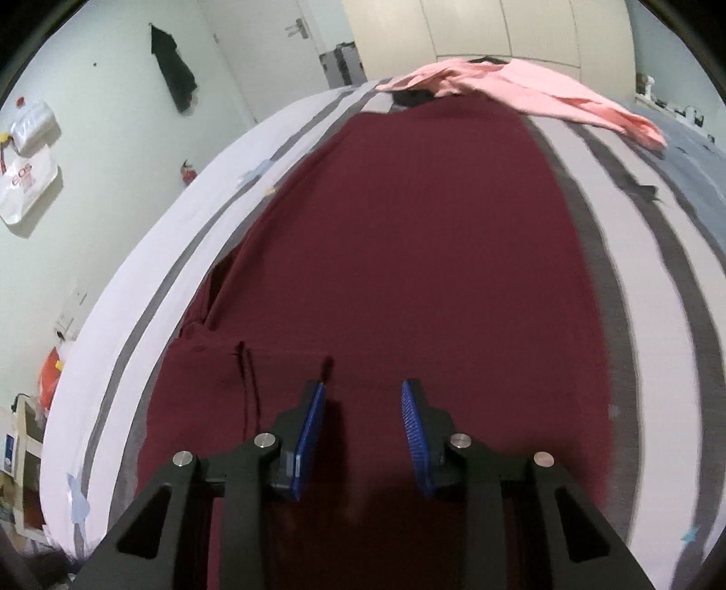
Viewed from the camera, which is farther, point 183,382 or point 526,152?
point 526,152

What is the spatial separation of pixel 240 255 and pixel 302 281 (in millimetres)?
70

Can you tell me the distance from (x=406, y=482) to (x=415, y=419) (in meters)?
0.036

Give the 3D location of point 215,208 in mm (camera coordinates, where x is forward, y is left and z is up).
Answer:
(351, 217, 156)

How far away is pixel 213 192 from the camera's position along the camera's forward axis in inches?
16.00

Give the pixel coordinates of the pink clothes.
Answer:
[521, 91]

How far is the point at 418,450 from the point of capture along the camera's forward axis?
0.082 m

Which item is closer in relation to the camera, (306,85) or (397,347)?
(397,347)

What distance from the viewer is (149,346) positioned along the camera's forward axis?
0.694 feet

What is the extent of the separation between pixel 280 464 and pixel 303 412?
0.025m

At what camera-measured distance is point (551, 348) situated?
11.3cm

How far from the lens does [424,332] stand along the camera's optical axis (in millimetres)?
137

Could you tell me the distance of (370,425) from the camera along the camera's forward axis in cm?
11.8

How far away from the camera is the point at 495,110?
29.0 cm

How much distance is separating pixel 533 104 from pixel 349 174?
359 millimetres

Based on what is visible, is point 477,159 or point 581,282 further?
point 477,159

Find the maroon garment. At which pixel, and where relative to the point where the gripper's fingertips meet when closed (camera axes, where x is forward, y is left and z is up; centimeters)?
[408, 253], offset (4.1, -2.8, 7.4)

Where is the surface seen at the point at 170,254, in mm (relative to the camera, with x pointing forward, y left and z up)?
(314, 265, 82)

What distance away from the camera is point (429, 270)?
0.522 feet
